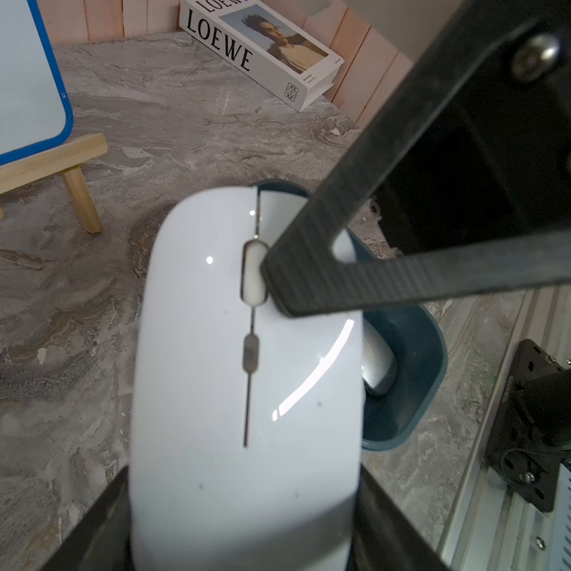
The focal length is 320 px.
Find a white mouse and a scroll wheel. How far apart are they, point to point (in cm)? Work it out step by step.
White mouse: at (245, 453), depth ≈ 6.6 cm
Scroll wheel: at (255, 248), depth ≈ 7.5 cm
Offset in the image plane ≈ 4.0 cm
Depth offset = 7.5 − 6.6 = 0.9 cm
Distance = √(offset in the image plane² + depth offset²) = √(4.0² + 0.9²) = 4.1 cm
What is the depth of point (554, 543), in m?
0.298
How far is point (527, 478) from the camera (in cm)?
30.7
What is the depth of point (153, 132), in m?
0.415
